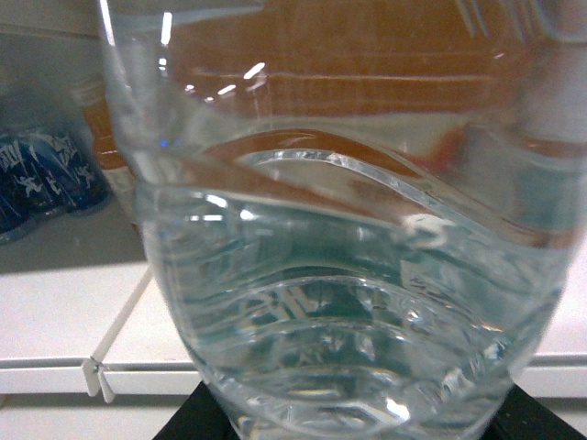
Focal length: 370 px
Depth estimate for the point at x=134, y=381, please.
~33.0 centimeters
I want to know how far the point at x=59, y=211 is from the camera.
~58.3 centimeters
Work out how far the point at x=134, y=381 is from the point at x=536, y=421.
~34.7 centimeters
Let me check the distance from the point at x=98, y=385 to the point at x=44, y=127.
~36.0 centimeters
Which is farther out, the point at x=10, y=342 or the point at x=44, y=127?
the point at x=44, y=127
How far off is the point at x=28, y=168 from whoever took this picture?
~53.5 centimeters
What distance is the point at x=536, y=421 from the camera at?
~6.1 centimeters
